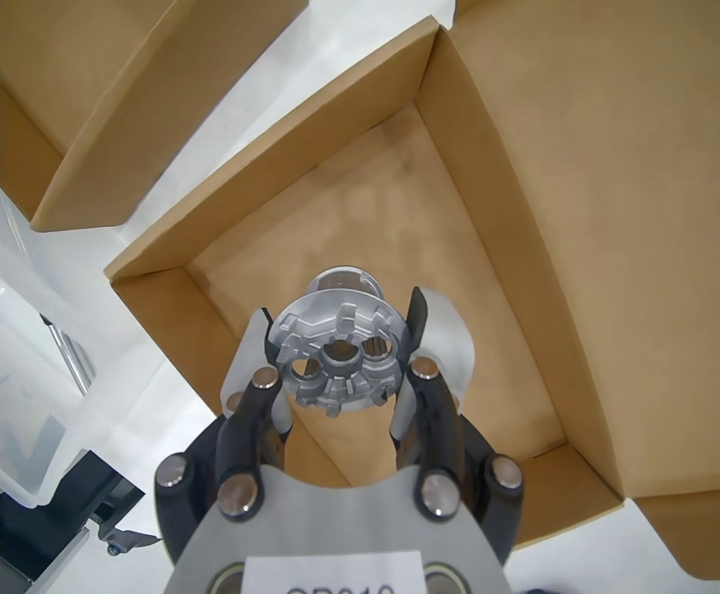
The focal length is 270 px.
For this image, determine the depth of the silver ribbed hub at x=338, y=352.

10.9 cm.

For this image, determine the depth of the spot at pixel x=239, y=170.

12.8 cm.

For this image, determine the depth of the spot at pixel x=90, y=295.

23.0 cm.

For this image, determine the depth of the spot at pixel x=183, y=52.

12.4 cm.

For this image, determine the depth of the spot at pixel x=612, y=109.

9.8 cm.

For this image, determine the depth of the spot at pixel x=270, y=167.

14.5 cm.

